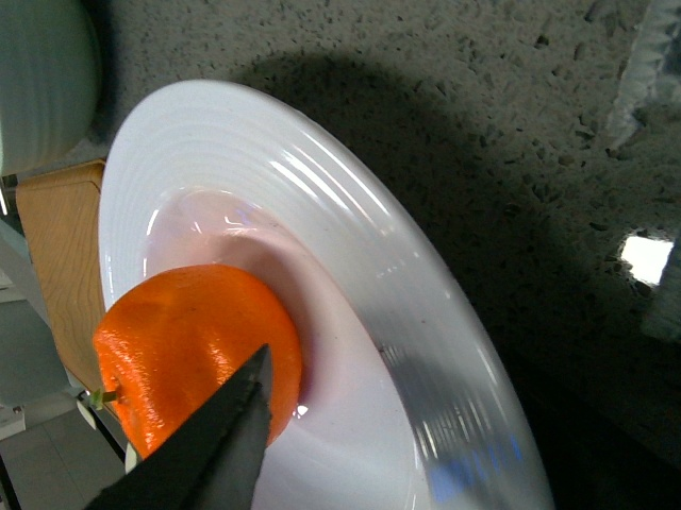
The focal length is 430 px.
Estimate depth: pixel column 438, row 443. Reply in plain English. Looking through the camera, pixel column 438, row 443 is about 7.8 cm away.
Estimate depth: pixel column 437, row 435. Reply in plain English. Looking through the camera, pixel column 437, row 435 is about 7.8 cm away.
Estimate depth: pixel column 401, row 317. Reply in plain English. Looking through the camera, pixel column 401, row 317 is about 7.6 cm away.
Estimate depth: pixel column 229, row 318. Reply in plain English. Looking through the camera, pixel column 229, row 318 is about 13.1 cm away.
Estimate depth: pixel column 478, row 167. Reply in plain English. Looking through the camera, pixel column 478, row 167 is about 9.8 cm away.
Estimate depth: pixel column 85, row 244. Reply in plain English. Looking through the camera, pixel column 85, row 244 is about 29.9 cm away.
